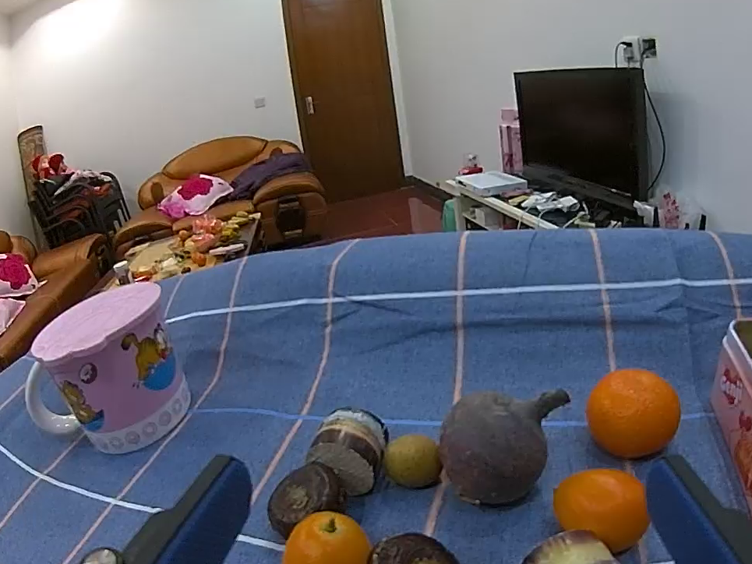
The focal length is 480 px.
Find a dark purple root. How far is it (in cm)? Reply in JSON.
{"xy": [496, 446], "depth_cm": 18.4}
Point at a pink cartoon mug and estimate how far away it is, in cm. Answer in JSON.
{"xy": [110, 380], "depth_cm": 23.0}
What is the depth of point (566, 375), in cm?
26.8
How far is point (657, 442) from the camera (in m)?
0.203
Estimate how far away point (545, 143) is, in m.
1.841
